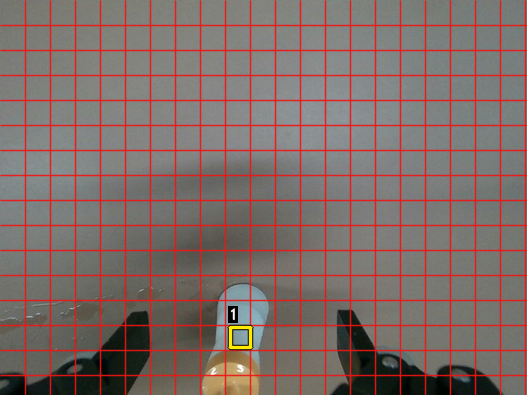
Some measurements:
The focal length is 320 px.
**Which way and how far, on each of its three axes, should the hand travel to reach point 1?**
0.014 m left, 0.106 m down and 0.160 m forward.

